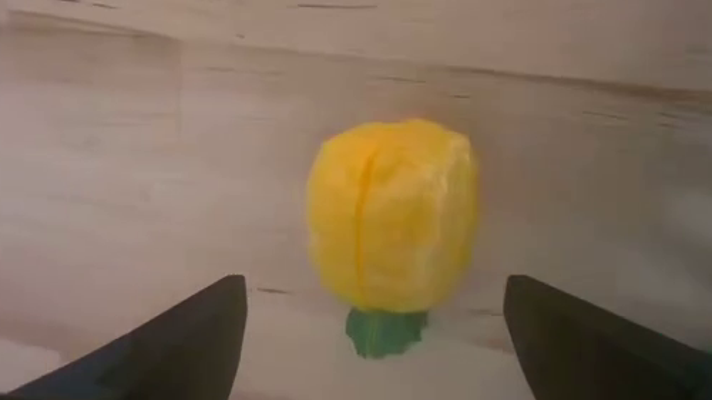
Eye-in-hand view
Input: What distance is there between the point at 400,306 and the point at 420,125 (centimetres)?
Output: Approx. 4.9 cm.
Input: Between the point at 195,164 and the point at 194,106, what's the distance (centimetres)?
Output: Approx. 2.1 cm.
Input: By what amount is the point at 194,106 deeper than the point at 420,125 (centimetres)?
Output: Approx. 3.8 cm.
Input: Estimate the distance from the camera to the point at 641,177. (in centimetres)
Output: Approx. 14.3 cm.
